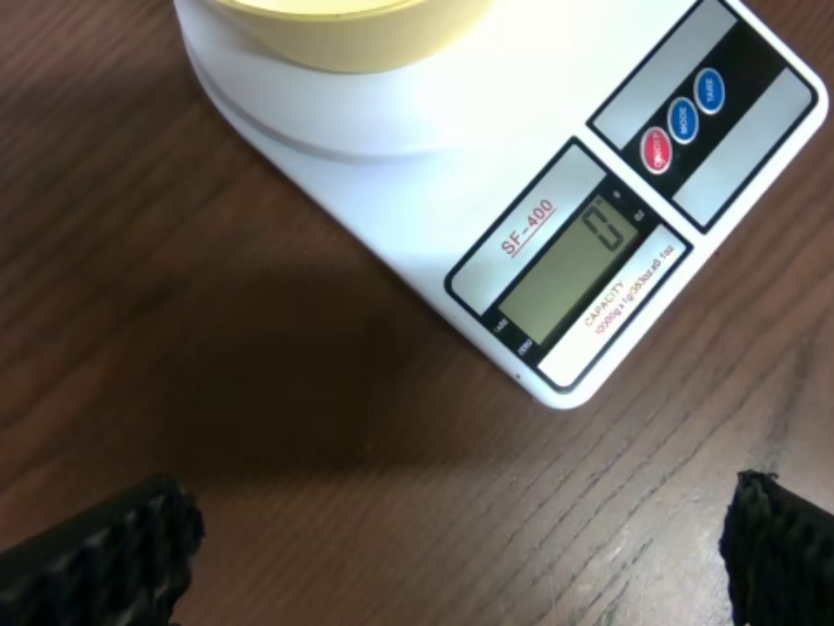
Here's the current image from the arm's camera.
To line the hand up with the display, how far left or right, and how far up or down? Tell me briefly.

Move the gripper 4.2 cm right and 0.9 cm up.

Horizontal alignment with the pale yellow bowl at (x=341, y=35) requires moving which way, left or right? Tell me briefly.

From what I can see, left.

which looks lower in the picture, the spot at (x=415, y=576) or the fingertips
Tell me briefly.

In the picture, the spot at (x=415, y=576) appears lower than the fingertips.

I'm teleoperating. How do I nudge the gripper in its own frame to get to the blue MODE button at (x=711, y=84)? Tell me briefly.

Go 8.5 cm right, 5.7 cm up and 13.8 cm forward.

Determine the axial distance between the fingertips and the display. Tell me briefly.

Approximately 10.7 cm.

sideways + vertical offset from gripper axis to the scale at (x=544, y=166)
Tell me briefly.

You'd move 2.7 cm right and 3.3 cm up.

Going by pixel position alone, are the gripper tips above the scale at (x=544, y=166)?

No.

